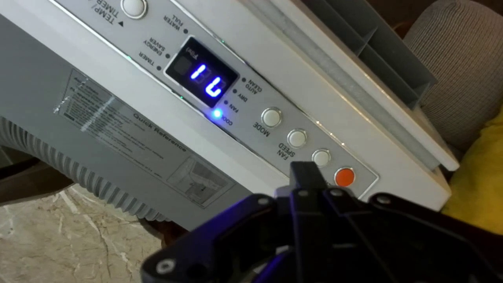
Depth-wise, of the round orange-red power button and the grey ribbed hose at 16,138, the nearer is the round orange-red power button.
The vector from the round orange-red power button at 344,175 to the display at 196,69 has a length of 0.138 metres.
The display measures 0.040 metres across.
